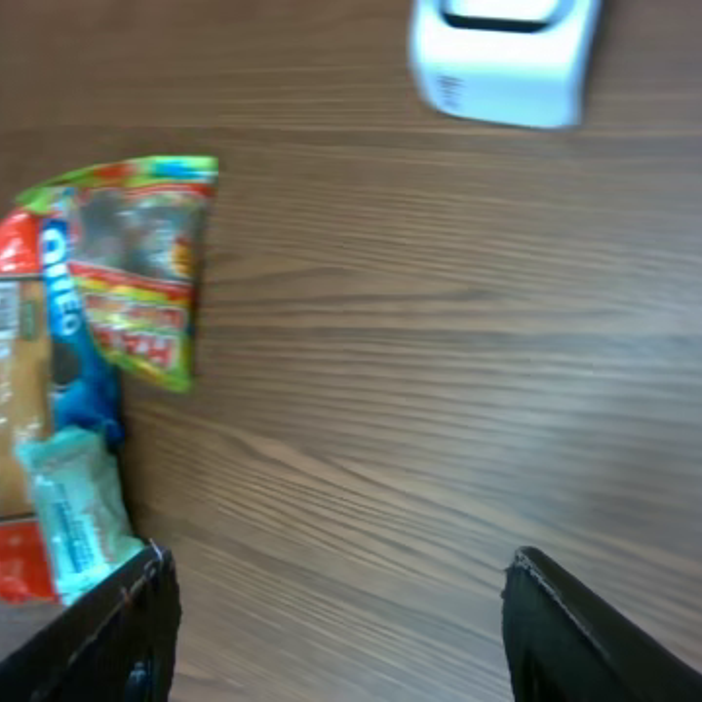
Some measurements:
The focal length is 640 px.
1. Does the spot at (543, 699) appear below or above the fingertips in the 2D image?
Below
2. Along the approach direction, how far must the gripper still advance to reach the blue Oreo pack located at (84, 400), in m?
~0.323 m
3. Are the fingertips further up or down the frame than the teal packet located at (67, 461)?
Down
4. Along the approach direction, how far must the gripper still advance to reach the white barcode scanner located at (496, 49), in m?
~0.287 m
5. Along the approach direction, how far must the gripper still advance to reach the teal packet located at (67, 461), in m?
~0.288 m
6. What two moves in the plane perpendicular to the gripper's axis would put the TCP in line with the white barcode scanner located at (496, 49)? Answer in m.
Right: 0.079 m, then up: 0.076 m
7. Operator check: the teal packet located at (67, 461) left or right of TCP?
Left
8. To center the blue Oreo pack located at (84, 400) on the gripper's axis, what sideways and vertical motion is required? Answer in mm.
Left: 184 mm, then down: 151 mm
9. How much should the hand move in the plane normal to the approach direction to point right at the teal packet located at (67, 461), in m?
Left: 0.187 m, then down: 0.179 m
